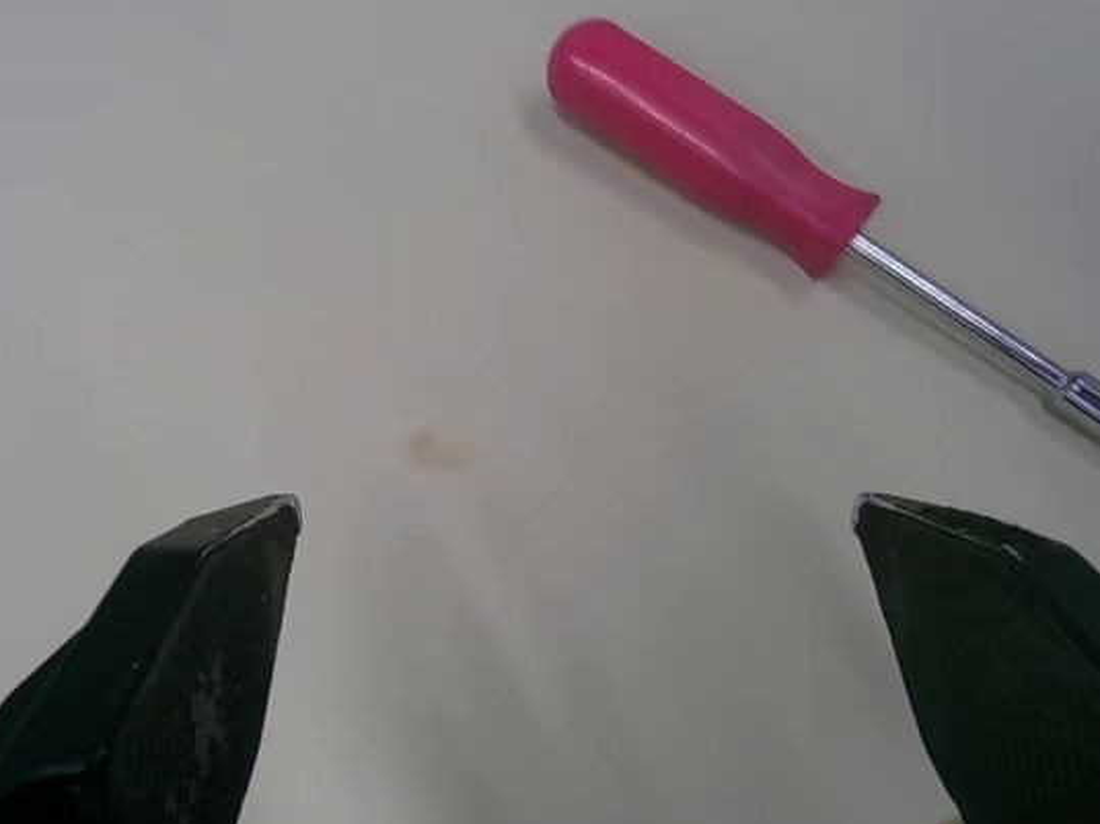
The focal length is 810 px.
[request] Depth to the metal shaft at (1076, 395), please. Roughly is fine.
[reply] about 18 cm
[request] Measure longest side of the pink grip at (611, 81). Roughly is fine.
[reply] about 8 cm
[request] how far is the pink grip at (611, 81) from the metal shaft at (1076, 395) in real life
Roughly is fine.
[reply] about 13 cm
